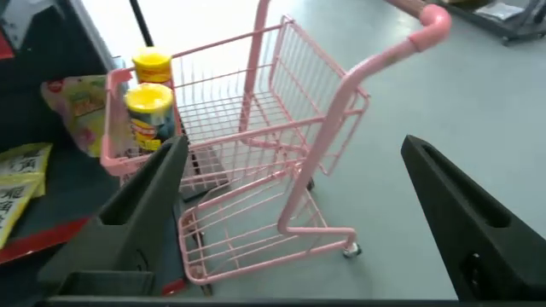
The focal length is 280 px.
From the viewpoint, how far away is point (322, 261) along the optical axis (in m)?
1.14

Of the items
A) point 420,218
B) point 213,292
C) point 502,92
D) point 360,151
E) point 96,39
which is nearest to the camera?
point 96,39

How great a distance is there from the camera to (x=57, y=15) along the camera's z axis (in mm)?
617

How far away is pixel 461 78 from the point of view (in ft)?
6.40

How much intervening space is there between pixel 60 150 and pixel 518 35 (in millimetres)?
3107

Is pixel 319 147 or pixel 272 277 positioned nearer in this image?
pixel 319 147

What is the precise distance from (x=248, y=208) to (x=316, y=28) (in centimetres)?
192.7

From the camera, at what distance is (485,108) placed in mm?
1745

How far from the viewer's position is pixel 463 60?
2.11 metres

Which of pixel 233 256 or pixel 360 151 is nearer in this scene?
pixel 233 256

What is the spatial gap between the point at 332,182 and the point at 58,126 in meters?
1.10

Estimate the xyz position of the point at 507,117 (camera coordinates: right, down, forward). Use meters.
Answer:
(1.445, -0.234, 1.698)

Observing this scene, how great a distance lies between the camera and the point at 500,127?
64.49 inches

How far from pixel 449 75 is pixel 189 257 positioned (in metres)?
2.05

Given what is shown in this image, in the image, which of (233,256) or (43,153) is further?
(233,256)

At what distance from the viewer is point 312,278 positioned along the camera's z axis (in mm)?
1093

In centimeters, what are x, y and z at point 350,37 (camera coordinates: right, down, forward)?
(68.3, -100.7, 239.2)

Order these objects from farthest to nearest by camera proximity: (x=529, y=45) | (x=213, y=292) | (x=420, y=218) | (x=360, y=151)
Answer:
(x=529, y=45)
(x=360, y=151)
(x=420, y=218)
(x=213, y=292)

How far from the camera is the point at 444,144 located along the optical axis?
5.094 ft

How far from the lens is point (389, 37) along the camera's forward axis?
2.39 metres

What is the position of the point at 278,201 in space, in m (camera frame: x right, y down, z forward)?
(0.036, 0.210, 1.273)

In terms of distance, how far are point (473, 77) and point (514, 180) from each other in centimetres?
90.9

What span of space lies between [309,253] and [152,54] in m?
0.80
